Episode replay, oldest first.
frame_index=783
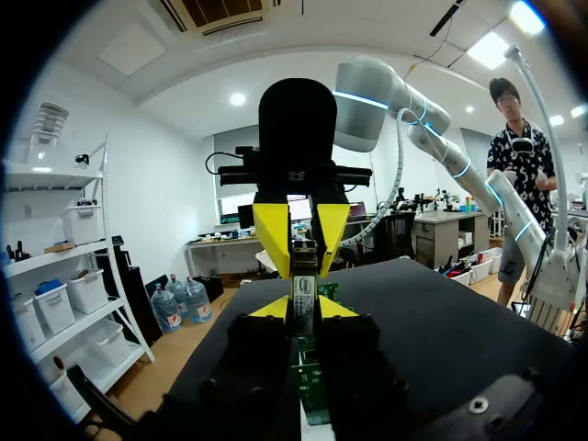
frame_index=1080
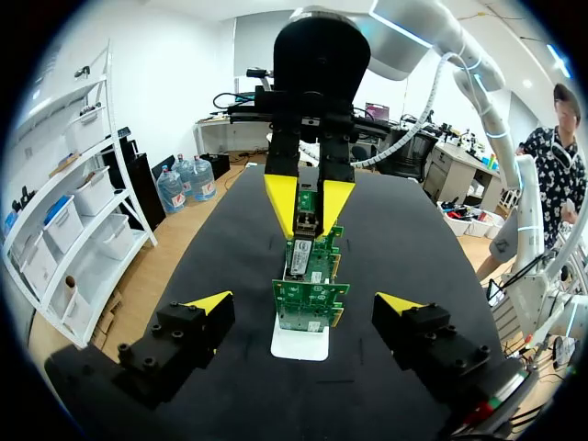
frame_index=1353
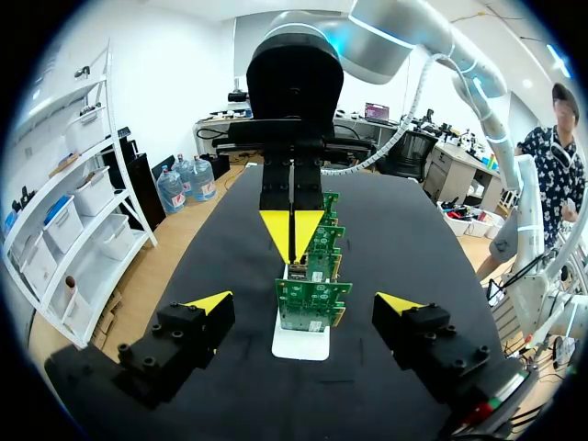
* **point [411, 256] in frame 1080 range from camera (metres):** 0.4
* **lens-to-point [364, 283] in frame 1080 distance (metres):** 0.3
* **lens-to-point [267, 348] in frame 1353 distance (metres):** 0.2
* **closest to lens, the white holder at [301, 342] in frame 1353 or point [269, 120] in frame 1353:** point [269, 120] in frame 1353
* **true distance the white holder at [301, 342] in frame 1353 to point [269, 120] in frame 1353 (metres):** 0.3
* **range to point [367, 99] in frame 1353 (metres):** 2.4
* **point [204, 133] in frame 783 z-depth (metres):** 2.8
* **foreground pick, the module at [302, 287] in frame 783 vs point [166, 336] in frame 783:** module at [302, 287] in frame 783
